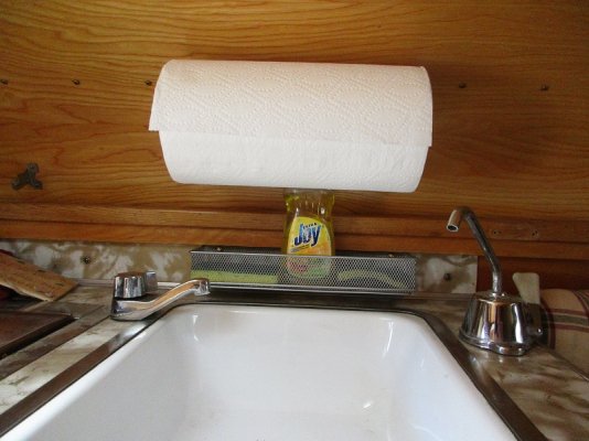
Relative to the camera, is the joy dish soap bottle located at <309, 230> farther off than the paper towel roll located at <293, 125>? Yes
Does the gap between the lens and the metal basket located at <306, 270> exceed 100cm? No
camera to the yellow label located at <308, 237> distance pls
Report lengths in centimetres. The yellow label located at <308, 237> has a depth from the camera of 50.0cm.
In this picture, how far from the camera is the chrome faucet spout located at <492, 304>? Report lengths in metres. Looking through the camera, the chrome faucet spout located at <492, 304> is about 0.404m away.
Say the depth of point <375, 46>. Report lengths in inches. Point <375, 46> has a depth from the camera of 20.5in.
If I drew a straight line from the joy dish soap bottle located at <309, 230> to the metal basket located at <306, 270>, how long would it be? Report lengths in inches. Measured point to point, the joy dish soap bottle located at <309, 230> and the metal basket located at <306, 270> are 1.8in apart.
